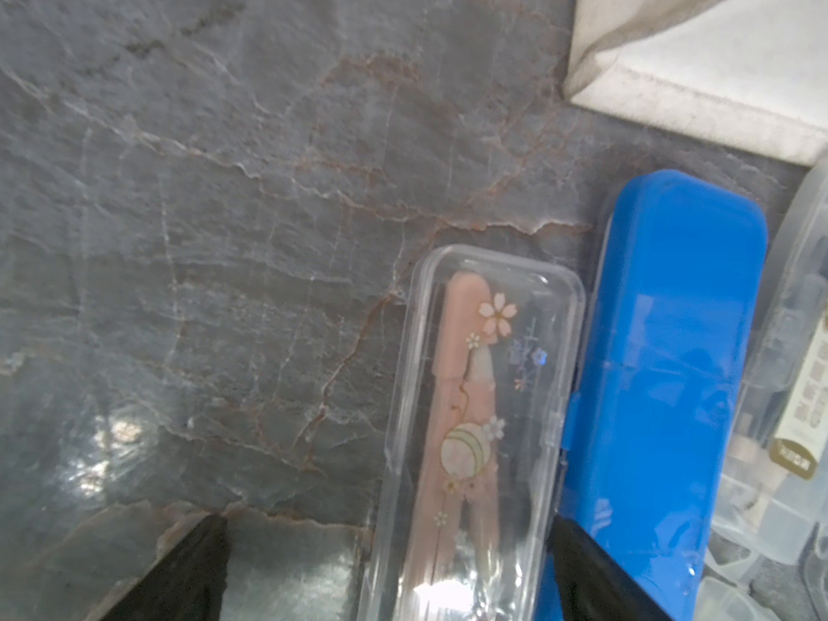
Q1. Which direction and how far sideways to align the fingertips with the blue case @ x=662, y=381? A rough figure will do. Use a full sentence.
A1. The side offset from the fingertips to the blue case @ x=662, y=381 works out to 8cm to the right.

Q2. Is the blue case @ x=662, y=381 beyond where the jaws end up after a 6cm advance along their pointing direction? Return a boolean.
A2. False

